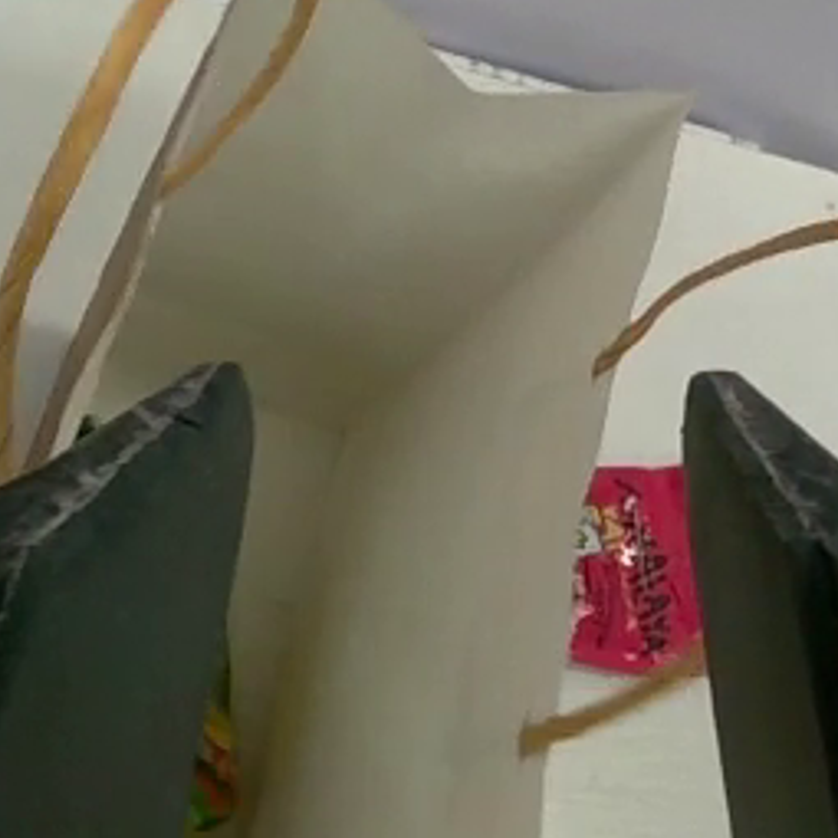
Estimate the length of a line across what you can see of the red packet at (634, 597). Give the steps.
Real size ≈ 8.5 cm
Edge pixels: (634, 468), (634, 672)
Size in the image = 672 - 468 = 204 px
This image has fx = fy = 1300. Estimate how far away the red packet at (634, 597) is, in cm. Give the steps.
Depth = focal length × real size / size in the image = 1300 × 8.5 / 204 = 54.2 cm
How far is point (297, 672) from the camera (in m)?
0.427
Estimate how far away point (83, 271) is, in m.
0.495
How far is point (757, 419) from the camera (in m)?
0.124
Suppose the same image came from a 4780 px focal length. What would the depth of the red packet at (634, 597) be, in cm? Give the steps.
Depth = focal length × real size / size in the image = 4780 × 8.5 / 204 = 199.2 cm
